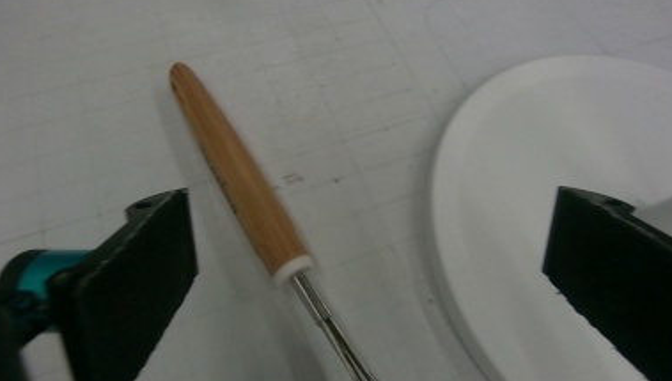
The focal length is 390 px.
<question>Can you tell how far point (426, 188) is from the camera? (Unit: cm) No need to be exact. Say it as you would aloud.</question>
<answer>eighteen centimetres</answer>
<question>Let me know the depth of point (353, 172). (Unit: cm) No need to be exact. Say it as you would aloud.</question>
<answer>nineteen centimetres</answer>
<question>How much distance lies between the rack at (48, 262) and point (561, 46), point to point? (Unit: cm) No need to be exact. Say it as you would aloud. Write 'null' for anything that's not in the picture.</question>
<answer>null</answer>
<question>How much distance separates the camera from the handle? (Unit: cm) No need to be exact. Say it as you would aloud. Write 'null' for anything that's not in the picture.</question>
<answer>sixteen centimetres</answer>
